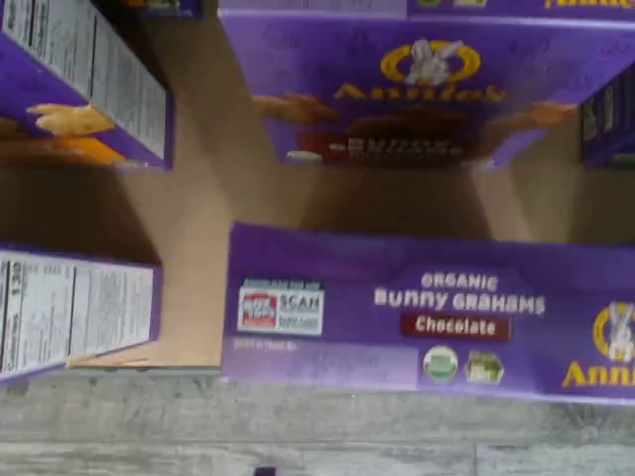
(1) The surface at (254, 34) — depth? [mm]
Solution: about 194 millimetres
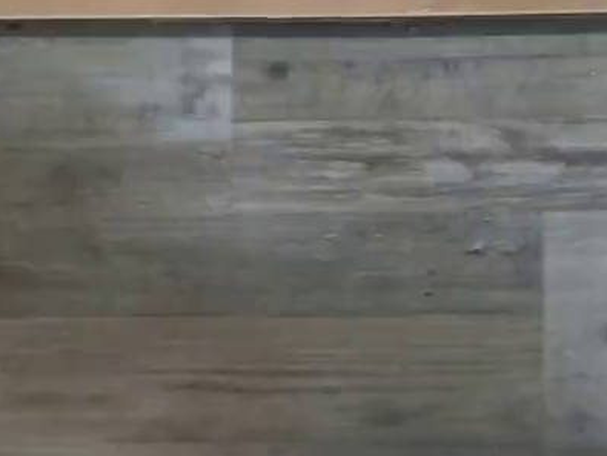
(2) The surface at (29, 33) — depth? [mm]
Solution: about 775 millimetres
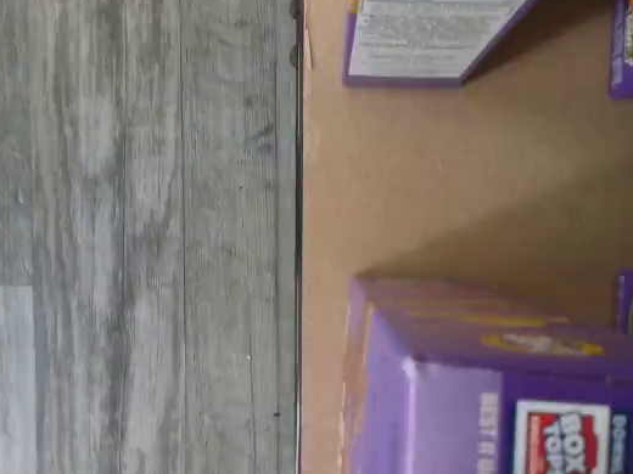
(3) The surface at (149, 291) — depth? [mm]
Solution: about 370 millimetres
